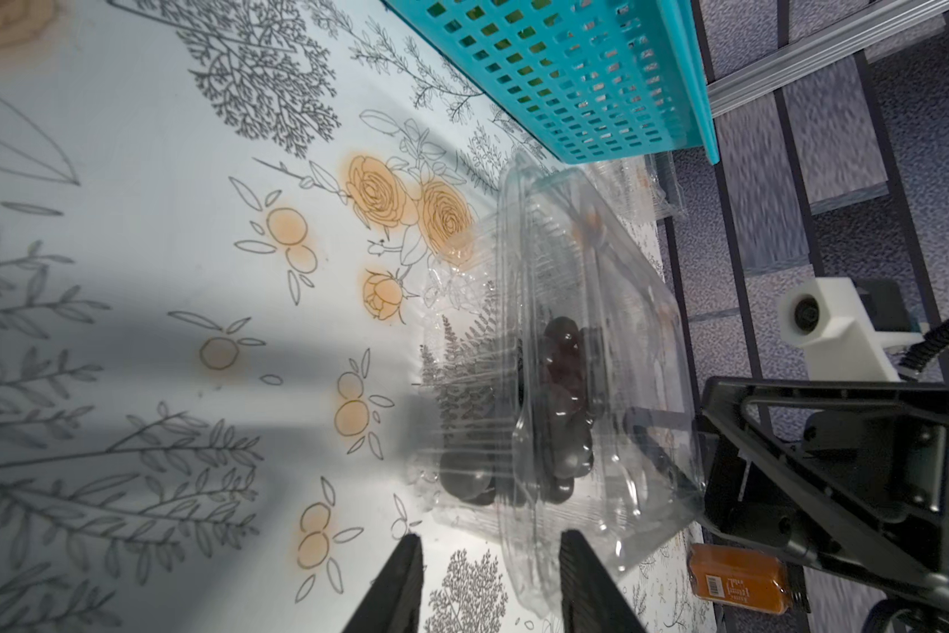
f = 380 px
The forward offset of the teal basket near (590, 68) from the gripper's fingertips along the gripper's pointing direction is 7 inches.
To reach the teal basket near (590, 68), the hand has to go right.
